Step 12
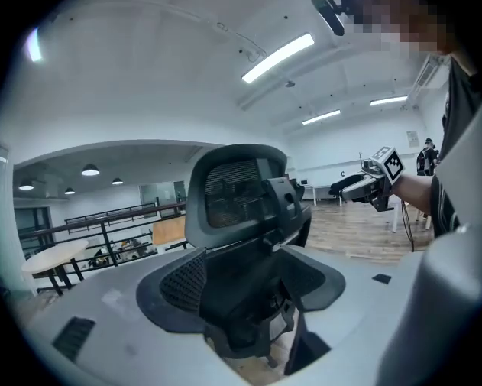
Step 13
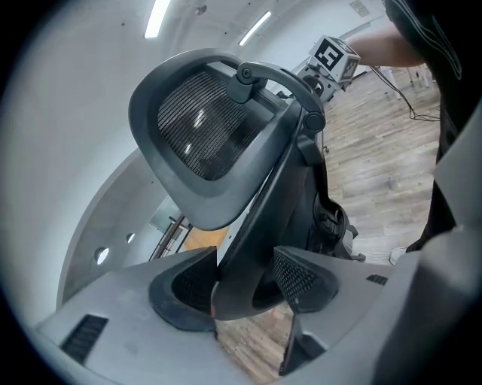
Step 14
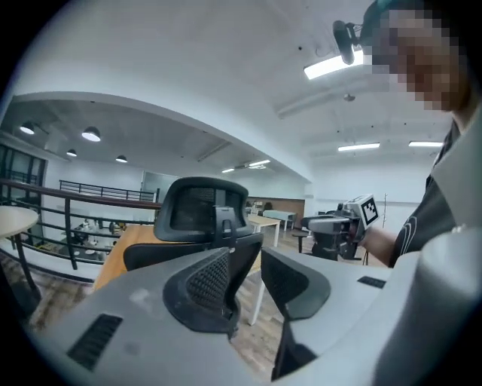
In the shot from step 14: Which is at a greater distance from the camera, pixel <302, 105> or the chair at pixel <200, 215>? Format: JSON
{"estimate": "pixel <302, 105>"}
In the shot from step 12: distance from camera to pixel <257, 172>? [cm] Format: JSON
{"estimate_cm": 25}
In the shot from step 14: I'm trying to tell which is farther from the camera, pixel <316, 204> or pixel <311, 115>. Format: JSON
{"estimate": "pixel <316, 204>"}
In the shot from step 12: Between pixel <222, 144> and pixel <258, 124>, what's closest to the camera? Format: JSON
{"estimate": "pixel <222, 144>"}
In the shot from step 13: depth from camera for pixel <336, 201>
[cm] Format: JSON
{"estimate_cm": 100}
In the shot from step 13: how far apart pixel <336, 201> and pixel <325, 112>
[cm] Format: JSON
{"estimate_cm": 288}
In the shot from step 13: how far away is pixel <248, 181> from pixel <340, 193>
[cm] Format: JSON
{"estimate_cm": 135}
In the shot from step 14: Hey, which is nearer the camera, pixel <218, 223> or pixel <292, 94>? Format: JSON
{"estimate": "pixel <218, 223>"}
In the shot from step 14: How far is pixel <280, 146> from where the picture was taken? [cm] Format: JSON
{"estimate_cm": 279}
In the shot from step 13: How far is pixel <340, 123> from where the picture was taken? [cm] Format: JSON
{"estimate_cm": 161}
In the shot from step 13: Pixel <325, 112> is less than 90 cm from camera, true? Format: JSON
{"estimate": false}
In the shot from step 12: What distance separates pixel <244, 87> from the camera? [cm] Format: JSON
{"estimate_cm": 231}
